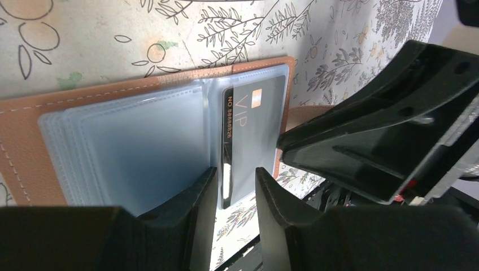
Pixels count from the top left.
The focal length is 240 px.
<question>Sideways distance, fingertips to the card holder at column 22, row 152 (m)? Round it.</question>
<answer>Left by 0.07 metres.</answer>
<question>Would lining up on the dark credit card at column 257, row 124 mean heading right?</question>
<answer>Yes.</answer>
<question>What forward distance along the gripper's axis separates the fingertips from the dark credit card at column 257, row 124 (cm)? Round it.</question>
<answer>3 centimetres.</answer>
